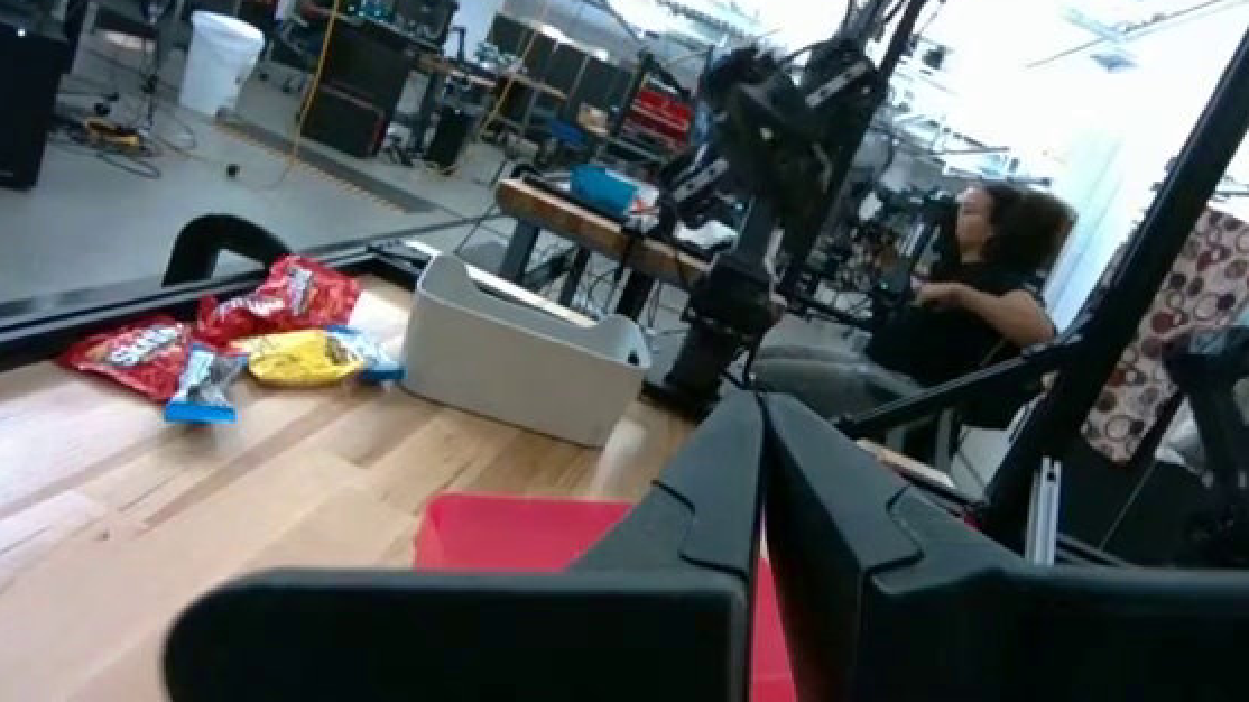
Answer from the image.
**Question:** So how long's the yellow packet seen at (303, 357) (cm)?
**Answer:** approximately 7.1 cm

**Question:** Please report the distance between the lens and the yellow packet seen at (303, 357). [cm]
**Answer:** approximately 51.3 cm

